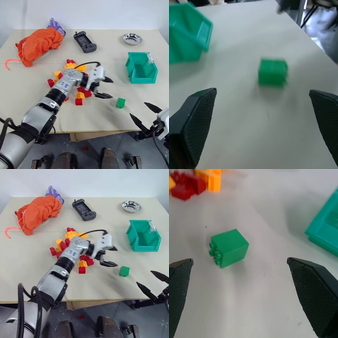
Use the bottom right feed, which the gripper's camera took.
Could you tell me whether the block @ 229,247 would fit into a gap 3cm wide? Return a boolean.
false

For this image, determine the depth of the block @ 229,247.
17.2cm

